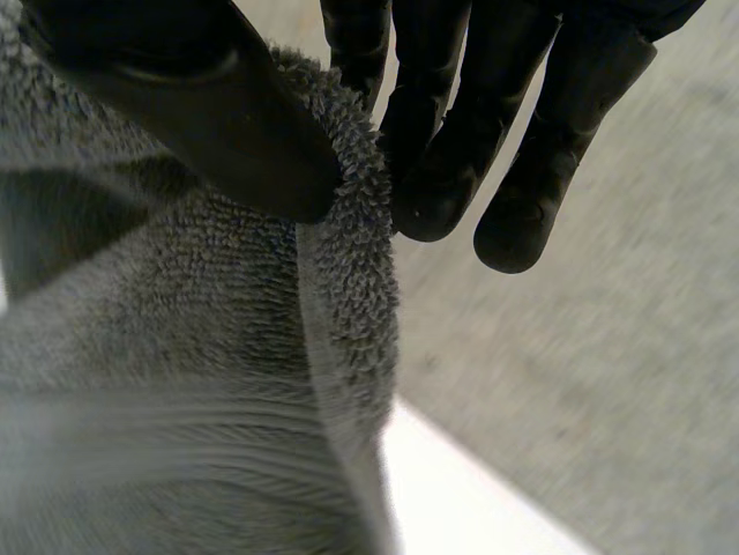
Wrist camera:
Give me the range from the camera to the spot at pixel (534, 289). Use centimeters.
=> 62.9
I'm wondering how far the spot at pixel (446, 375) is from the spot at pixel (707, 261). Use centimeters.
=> 36.5
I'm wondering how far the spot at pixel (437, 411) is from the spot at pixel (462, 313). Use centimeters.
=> 15.1
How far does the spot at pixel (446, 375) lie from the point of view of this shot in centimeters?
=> 67.1
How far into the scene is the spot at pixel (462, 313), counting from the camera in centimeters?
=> 66.2
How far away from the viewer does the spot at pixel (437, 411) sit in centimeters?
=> 67.7
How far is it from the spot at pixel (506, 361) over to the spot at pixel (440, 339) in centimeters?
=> 9.7
